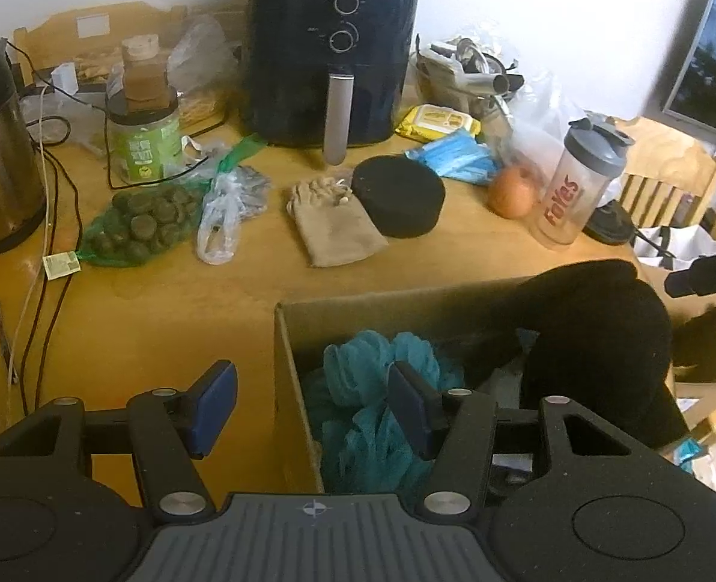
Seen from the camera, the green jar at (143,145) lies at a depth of 48.3 cm.
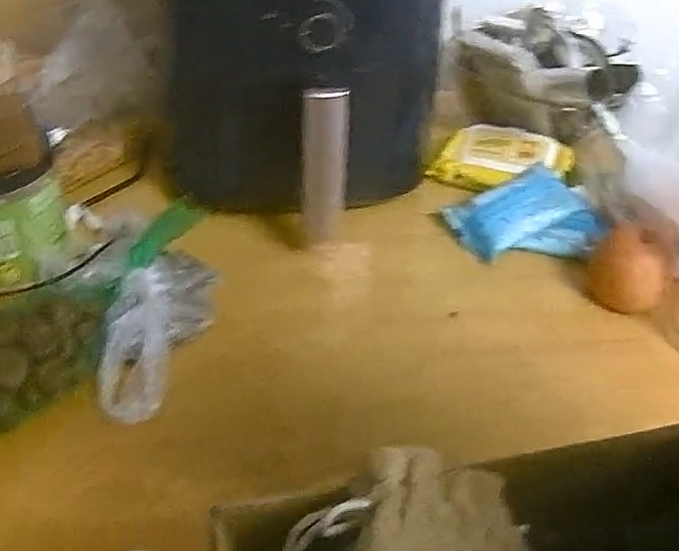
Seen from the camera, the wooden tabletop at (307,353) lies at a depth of 53.9 cm.
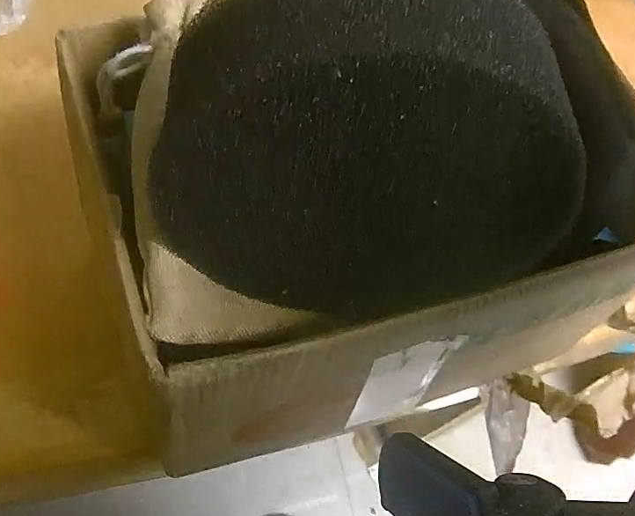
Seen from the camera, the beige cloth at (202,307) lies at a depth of 20.2 cm.
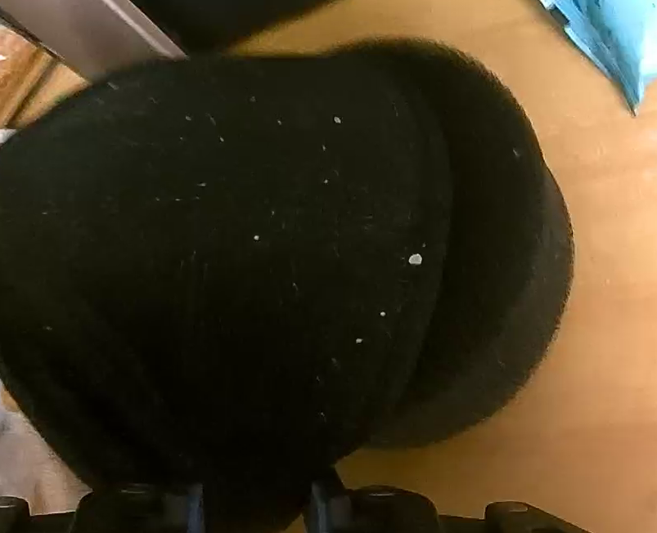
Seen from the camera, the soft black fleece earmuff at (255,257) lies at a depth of 12.4 cm.
